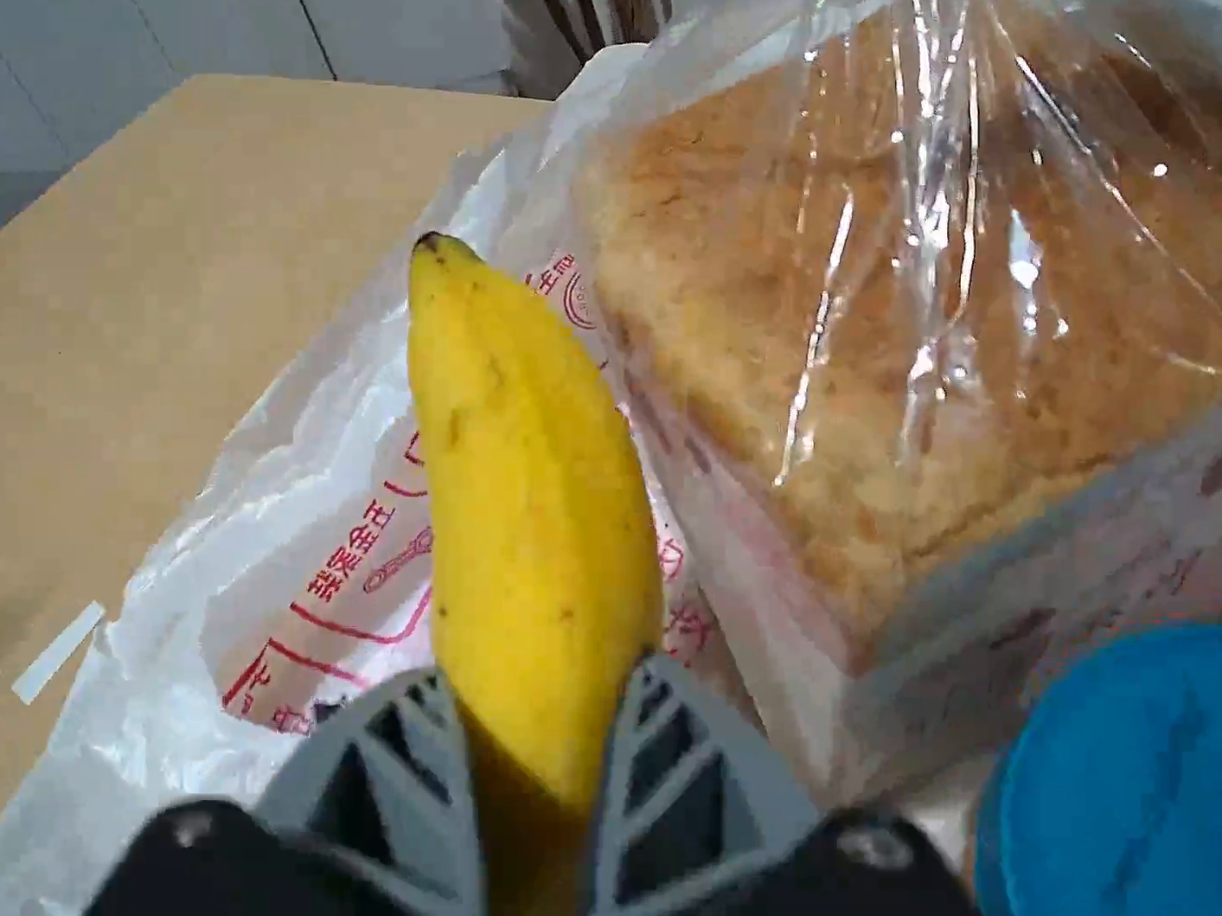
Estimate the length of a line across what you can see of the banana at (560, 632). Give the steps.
Real size ≈ 3.2 cm
Opposite edges: (434, 644), (661, 623)
Size in pixels = sqrt((661 - 434)^2 + (644 - 623)^2) = 228 px
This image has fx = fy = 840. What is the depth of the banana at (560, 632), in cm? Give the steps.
Distance from the camera = focal length * real size / size in pixels = 840 * 3.2 / 228 = 11.8 cm
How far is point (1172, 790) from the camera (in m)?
0.112
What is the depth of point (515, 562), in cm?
11.2
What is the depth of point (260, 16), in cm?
202.7
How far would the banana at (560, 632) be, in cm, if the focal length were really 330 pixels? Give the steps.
Distance from the camera = focal length * real size / size in pixels = 330 * 3.2 / 228 = 4.6 cm
